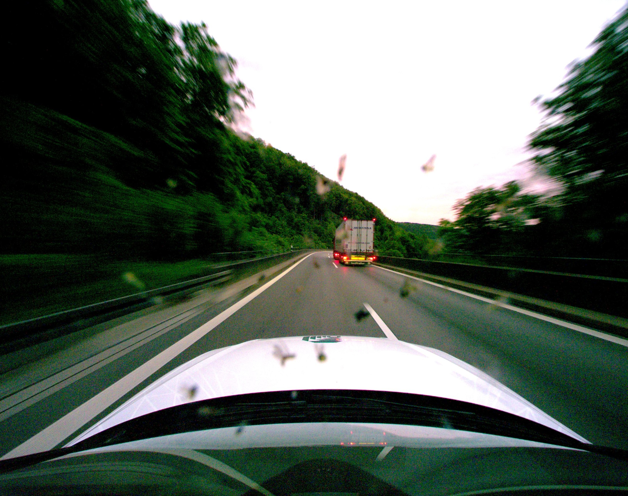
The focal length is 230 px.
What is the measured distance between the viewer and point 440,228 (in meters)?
32.0

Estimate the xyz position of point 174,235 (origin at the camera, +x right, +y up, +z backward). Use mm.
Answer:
(-6326, 467, -10302)

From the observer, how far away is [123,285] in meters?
6.15

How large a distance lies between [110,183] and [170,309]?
25.7 ft

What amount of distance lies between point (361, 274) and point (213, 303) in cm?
889

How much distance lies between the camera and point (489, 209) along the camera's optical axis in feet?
83.9

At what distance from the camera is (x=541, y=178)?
1250cm

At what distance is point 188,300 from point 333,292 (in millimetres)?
4382

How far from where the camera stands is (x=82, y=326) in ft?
10.5

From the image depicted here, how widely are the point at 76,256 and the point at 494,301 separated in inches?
447

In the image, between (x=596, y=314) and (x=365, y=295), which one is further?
(x=365, y=295)

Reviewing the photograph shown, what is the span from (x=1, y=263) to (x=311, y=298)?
252 inches

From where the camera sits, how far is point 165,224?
412 inches

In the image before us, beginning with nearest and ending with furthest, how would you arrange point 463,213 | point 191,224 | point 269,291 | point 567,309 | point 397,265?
point 567,309 < point 269,291 < point 191,224 < point 397,265 < point 463,213

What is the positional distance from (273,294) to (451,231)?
101ft

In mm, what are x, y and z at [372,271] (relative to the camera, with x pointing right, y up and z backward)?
(3476, -1614, -15200)

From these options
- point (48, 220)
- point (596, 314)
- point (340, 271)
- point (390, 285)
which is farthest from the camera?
point (340, 271)

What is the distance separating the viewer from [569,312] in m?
4.89

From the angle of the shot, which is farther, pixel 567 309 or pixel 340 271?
pixel 340 271

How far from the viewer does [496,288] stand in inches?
306

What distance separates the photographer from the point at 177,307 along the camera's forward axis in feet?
18.9

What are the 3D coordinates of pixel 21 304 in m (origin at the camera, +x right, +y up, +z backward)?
(-5.41, -1.04, -4.29)

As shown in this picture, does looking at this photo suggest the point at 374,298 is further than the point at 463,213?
No
